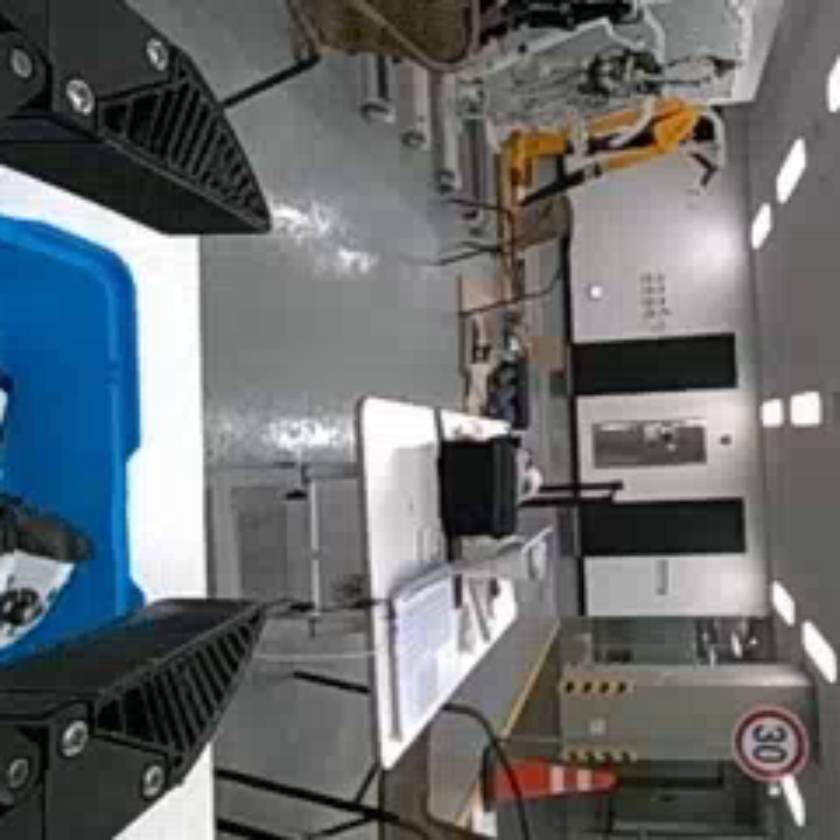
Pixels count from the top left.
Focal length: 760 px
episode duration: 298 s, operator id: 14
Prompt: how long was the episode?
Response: the episode lasted 298 s.

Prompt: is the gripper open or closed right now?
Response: the gripper is open, with its two fingers spread wide apart.

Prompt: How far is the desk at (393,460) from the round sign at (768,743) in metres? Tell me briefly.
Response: Somewhere around 4.46 metres.

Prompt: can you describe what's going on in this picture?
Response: it's a sideways view of a workshop or lab with a shiny grey floor, white tables and ceiling lights. two black gripper fingers reach in from the edge near a blue bin on a white surface. equipment, including a yellow robot-like arm, stands in the background.

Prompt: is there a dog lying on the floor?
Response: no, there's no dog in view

